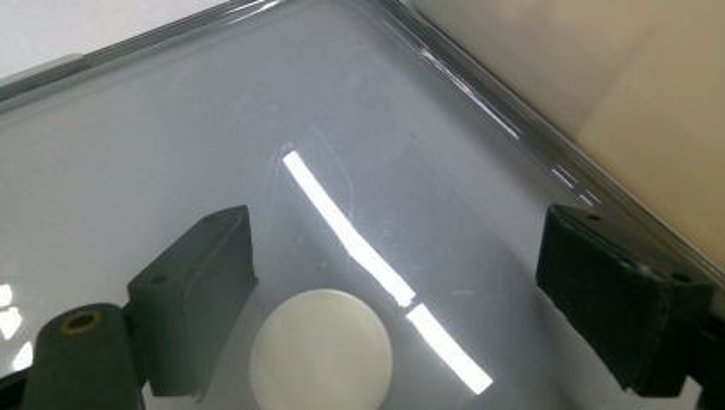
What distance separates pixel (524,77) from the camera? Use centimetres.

13.0 centimetres

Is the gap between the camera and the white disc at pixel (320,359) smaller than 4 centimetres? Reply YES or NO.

NO

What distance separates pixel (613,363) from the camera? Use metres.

0.068 metres

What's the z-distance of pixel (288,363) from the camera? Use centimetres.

9.3 centimetres

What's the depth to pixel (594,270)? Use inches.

2.8 inches

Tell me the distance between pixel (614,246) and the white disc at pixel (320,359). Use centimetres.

7.0 centimetres

